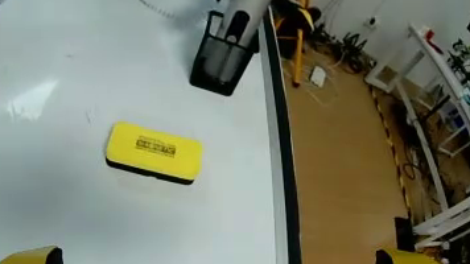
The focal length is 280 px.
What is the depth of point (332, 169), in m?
1.548
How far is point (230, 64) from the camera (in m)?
0.389
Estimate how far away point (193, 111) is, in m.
0.398
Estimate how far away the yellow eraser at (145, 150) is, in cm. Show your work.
Physical size ≈ 10.9 cm
Edge pixels: (108, 141), (200, 164)
Size in pixels = √((200 − 108)² + (164 − 141)²) = 95 px
Distance = focal length × physical size / size in pixels = 280 × 10.9 / 95 = 32.1 cm
